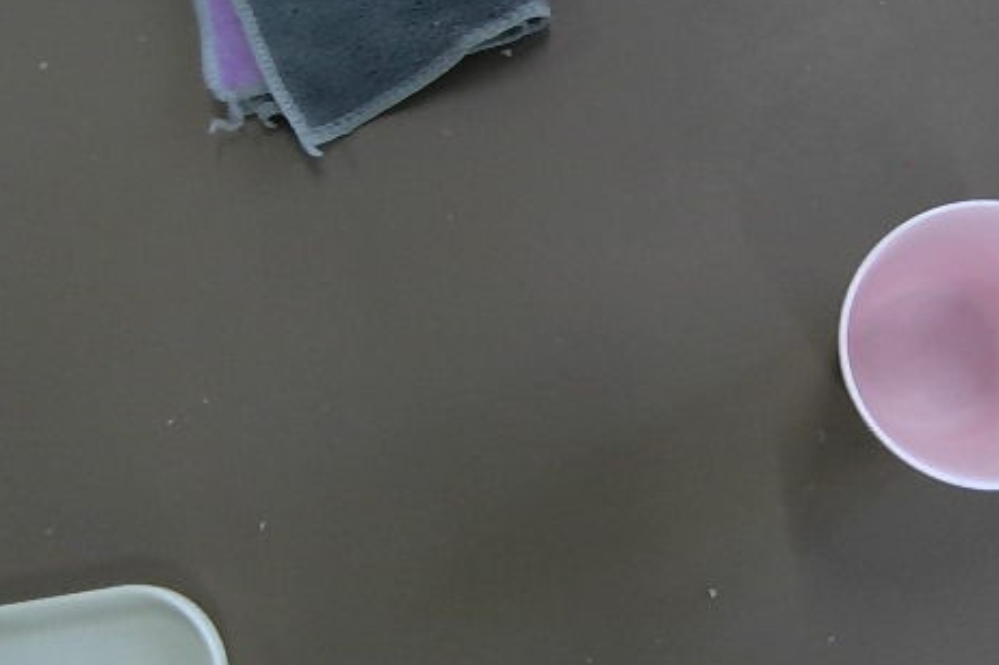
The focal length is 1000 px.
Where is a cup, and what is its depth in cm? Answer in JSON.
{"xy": [989, 336], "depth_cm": 34.2}
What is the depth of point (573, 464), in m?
0.356
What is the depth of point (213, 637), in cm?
35.8
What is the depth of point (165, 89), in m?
0.388
